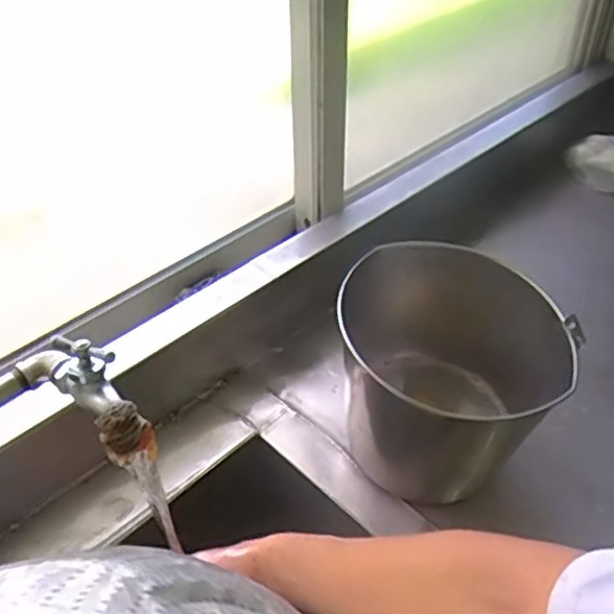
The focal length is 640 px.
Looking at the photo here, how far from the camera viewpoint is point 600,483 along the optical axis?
2.317 ft

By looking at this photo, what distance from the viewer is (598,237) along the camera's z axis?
1.051 m

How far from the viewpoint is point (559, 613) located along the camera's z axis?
338 millimetres

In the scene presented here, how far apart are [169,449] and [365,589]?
0.331 m

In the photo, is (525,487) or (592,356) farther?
(592,356)

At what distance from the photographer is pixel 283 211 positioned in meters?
0.929

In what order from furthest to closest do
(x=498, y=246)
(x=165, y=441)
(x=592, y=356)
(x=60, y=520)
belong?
(x=498, y=246)
(x=592, y=356)
(x=165, y=441)
(x=60, y=520)

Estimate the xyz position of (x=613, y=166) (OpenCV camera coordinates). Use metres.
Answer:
(0.530, -0.243, 1.113)

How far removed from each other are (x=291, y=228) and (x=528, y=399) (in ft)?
1.347

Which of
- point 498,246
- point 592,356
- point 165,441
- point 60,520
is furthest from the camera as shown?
point 498,246

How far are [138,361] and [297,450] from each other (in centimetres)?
22.6

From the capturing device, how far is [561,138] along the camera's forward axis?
1140 mm

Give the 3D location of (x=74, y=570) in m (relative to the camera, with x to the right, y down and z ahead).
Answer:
(-0.149, 0.169, 0.412)

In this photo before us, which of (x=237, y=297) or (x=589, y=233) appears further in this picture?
(x=589, y=233)

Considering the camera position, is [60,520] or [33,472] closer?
[60,520]

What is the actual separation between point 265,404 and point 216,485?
12.7cm

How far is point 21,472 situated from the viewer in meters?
0.782

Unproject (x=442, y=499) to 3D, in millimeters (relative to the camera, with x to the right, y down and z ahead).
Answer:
(141, 201, 671)

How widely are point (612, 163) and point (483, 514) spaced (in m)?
0.728

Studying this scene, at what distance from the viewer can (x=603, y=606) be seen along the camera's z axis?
313 mm

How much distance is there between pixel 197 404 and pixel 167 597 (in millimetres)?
353

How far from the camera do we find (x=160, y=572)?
0.429 m

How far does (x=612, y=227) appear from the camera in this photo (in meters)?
1.069
